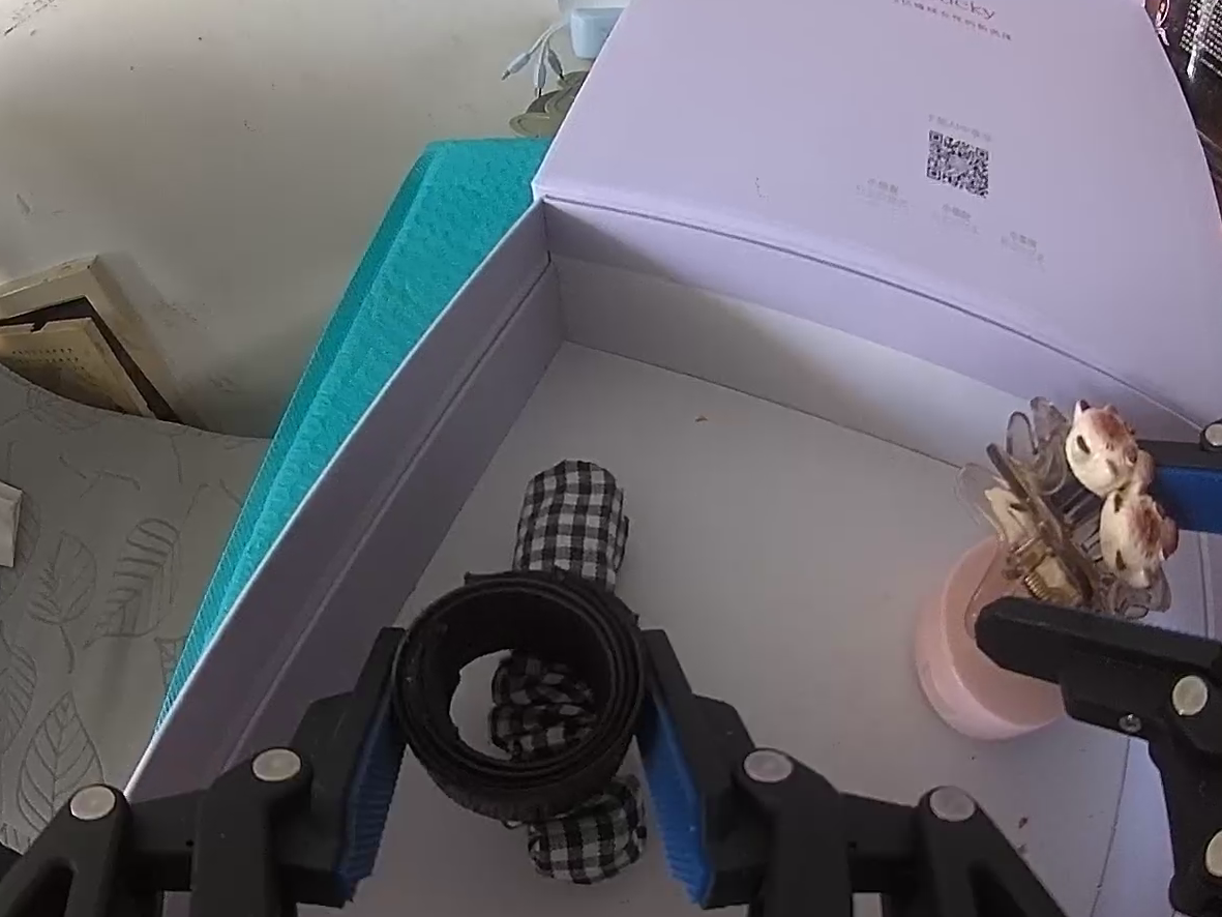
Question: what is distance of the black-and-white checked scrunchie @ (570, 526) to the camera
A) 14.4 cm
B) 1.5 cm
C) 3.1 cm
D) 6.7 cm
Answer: A

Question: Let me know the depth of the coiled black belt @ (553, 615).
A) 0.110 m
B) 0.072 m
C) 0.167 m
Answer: A

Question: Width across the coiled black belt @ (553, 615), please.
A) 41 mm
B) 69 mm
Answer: A

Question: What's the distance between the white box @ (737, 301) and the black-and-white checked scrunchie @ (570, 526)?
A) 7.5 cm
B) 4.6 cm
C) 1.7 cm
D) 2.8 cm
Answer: A

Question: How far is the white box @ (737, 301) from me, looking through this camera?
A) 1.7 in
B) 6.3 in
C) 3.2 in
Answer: B

